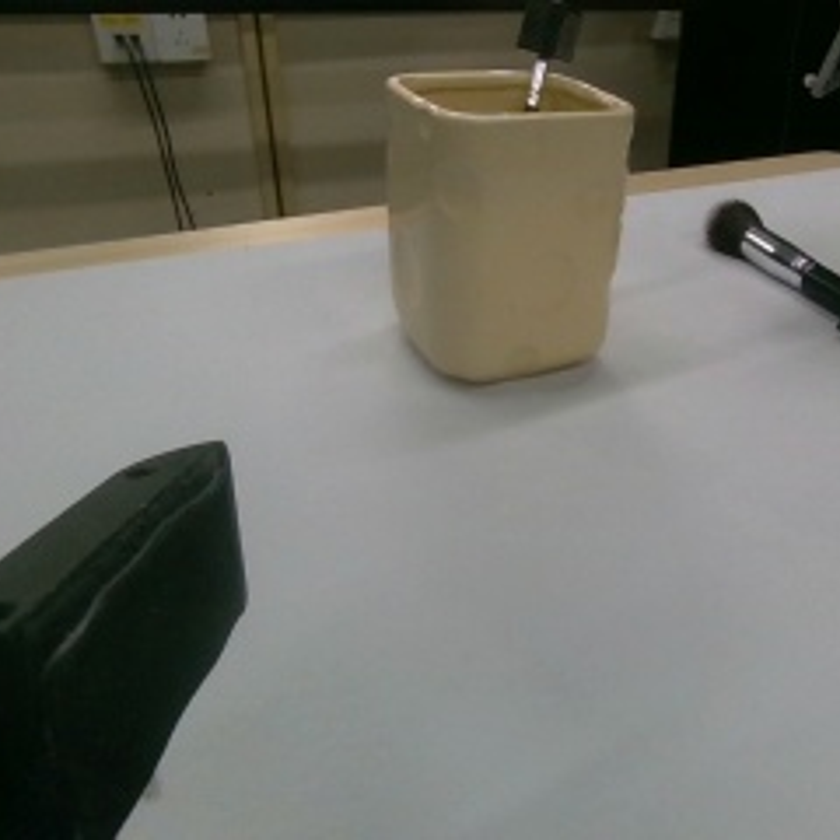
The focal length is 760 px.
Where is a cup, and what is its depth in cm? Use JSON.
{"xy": [505, 222], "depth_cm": 27.4}
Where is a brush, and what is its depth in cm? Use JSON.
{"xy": [792, 271], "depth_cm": 40.9}
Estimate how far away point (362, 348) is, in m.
0.341
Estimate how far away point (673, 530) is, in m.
0.251
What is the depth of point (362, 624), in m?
0.212
